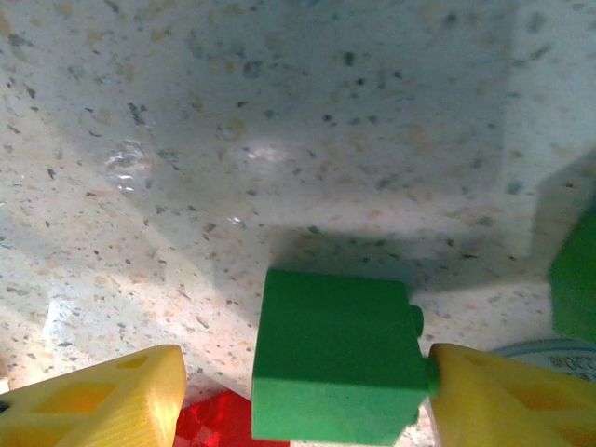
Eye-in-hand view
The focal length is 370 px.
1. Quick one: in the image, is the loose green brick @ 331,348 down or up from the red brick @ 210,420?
up
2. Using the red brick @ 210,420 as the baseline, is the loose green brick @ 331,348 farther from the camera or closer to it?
closer
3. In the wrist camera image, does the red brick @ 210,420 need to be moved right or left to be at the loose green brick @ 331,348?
right
